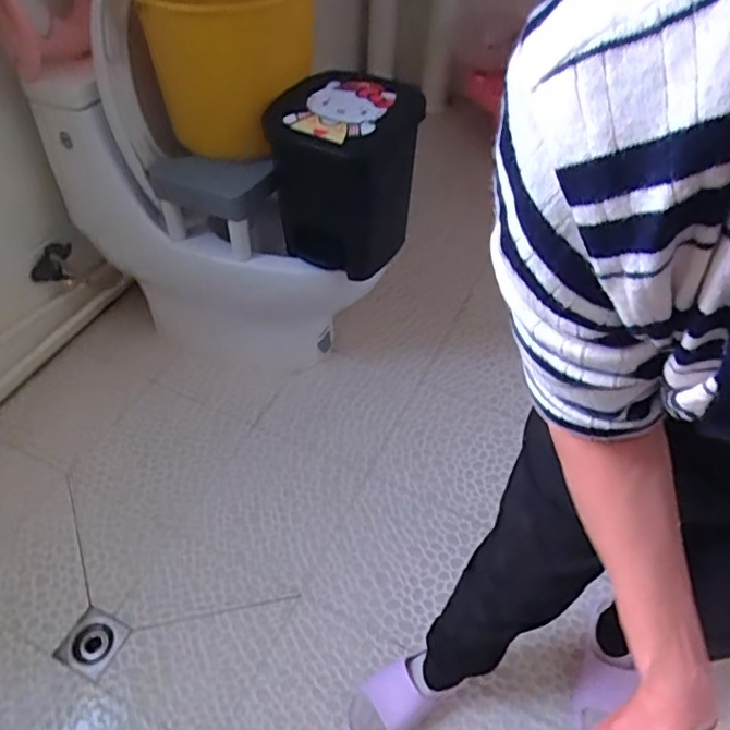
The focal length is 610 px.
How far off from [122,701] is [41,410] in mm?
767

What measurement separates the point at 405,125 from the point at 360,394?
695 millimetres

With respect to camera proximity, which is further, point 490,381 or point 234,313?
point 490,381

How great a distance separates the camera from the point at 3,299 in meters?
1.48

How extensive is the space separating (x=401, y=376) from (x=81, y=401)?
2.735 ft

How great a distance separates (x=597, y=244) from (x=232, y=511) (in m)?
1.27

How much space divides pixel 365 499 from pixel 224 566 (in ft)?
1.09

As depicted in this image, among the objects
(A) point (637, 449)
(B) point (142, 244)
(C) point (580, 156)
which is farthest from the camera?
(B) point (142, 244)

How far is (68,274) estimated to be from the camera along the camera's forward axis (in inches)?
62.26

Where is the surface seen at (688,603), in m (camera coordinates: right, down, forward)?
(0.236, 0.174, 0.447)

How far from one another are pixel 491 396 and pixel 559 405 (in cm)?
120.2

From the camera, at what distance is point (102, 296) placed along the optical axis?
165.9 cm

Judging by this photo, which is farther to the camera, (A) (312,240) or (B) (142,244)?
(B) (142,244)

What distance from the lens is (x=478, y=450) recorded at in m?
1.49

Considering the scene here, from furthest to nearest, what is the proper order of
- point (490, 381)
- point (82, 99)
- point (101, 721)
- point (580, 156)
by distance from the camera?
point (490, 381) → point (82, 99) → point (101, 721) → point (580, 156)

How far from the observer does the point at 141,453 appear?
1474 mm

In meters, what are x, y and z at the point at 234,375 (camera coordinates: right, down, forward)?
(-0.325, 0.026, 1.529)

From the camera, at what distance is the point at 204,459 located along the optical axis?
1.47 metres

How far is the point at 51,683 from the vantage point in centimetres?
112.9

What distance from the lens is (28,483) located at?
4.578 feet

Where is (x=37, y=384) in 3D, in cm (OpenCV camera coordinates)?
(-85.4, 5.0, 159.9)

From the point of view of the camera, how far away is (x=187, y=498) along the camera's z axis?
139.6cm

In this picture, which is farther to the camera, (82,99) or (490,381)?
(490,381)
